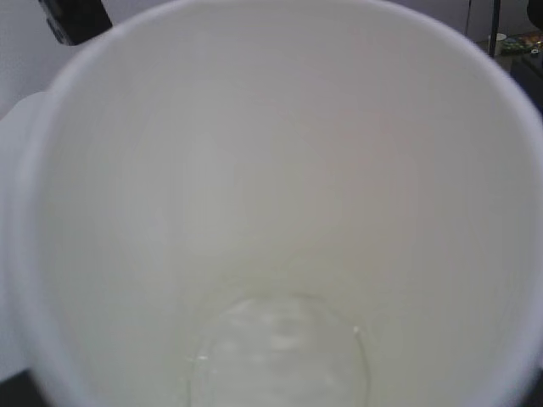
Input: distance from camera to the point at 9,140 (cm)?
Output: about 52 cm
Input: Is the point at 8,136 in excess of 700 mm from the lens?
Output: no
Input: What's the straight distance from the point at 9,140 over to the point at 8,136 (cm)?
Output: about 1 cm
